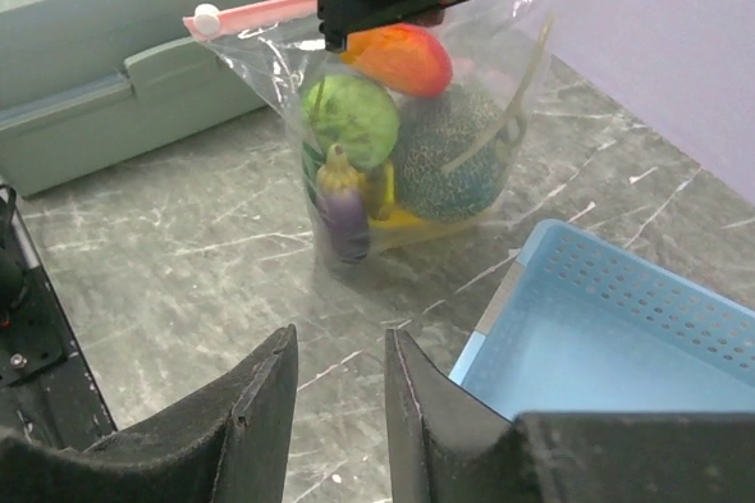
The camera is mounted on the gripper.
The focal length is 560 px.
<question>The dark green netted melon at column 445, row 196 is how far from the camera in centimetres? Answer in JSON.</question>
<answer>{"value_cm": 47}</answer>
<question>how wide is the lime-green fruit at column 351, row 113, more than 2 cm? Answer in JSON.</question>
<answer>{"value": true}</answer>
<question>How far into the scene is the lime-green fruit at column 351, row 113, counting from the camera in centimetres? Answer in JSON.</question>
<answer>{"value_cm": 40}</answer>
